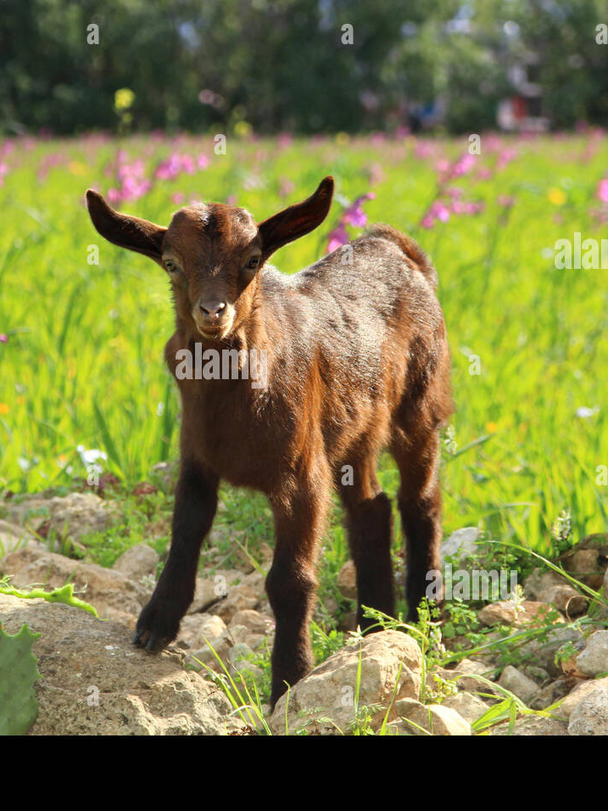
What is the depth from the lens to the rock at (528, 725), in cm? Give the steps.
Edge pixels: (490, 729), (567, 729)
Actual size parallel to the image plane ≈ 22.0 cm
Size in pixels = 567 - 490 = 77 px
Focal length ≈ 1020 px
Distance = focal length × actual size / size in pixels = 1020 × 22.0 / 77 = 291.4 cm
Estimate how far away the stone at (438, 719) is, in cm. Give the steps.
Edge pixels: (395, 712), (471, 728)
Actual size parallel to the image plane ≈ 21.3 cm
Size in pixels = √((471 - 395)² + (728 - 712)²) = 78 px
Distance = focal length × actual size / size in pixels = 1020 × 21.3 / 78 = 278.5 cm
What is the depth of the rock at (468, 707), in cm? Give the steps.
Edge pixels: (446, 696), (478, 719)
Actual size parallel to the image plane ≈ 11.9 cm
Size in pixels = √((478 - 446)² + (719 - 696)²) = 39 px
Distance = focal length × actual size / size in pixels = 1020 × 11.9 / 39 = 311.2 cm
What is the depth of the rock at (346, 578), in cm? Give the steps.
Edge pixels: (348, 559), (350, 600)
Actual size parallel to the image plane ≈ 16.8 cm
Size in pixels = √((350 - 348)² + (600 - 559)²) = 41 px
Distance = focal length × actual size / size in pixels = 1020 × 16.8 / 41 = 418.0 cm
